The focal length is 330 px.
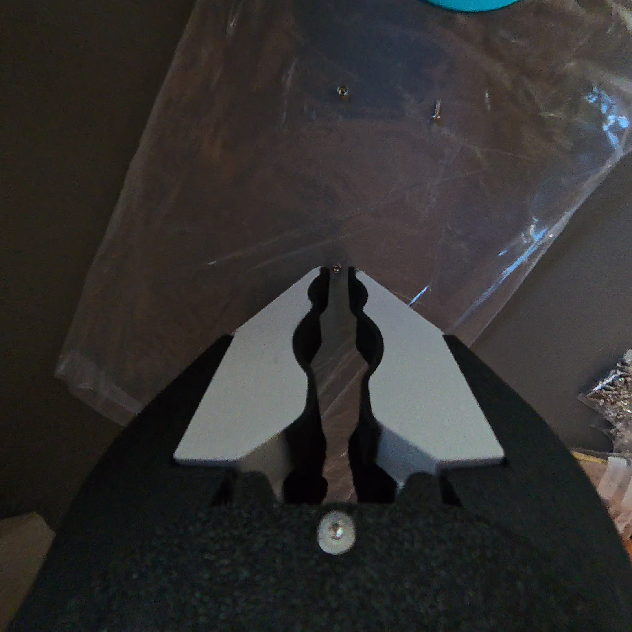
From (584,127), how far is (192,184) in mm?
172

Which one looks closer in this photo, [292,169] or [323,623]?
[323,623]

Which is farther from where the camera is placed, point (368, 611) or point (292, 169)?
point (292, 169)

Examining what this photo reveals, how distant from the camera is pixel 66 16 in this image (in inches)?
4.88

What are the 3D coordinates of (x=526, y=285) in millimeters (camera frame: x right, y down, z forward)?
(108, -16, 157)

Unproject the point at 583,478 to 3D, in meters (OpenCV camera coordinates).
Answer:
(0.049, 0.030, 0.057)

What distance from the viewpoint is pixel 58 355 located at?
17.2 cm

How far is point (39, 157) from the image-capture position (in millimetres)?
141

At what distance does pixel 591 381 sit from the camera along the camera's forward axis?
0.176 metres

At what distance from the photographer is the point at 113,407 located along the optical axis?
183mm

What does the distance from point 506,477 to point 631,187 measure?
0.166 metres

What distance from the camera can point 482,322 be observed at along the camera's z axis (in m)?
0.164

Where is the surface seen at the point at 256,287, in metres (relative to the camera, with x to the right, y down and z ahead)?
(-0.027, -0.015, 0.159)

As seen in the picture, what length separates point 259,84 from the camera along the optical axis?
13.0 cm

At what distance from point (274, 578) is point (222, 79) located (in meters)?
0.157

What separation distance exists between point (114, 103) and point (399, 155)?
116 millimetres

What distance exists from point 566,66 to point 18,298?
0.852ft

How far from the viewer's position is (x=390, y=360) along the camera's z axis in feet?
0.280

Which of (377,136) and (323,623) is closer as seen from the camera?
(323,623)

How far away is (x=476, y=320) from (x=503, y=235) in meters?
0.044

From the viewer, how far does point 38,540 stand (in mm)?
210
